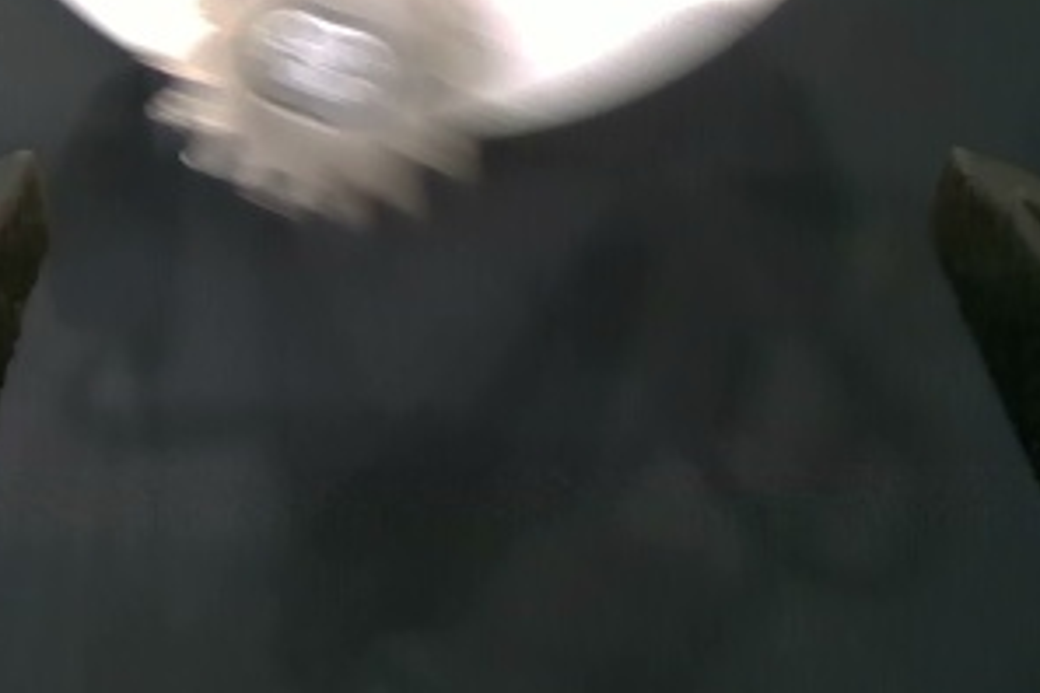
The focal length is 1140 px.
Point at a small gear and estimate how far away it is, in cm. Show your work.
Position in the image: (334, 64)
Edge pixels: (200, 7), (448, 113)
Apparent size = sqrt((448 - 200)^2 + (113 - 7)^2) = 270 px
Real size ≈ 4.0 cm
Distance = focal length * real size / apparent size = 1140 * 4.0 / 270 = 16.9 cm
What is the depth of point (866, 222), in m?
0.182
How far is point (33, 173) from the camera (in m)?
0.118
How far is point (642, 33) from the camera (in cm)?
16.8
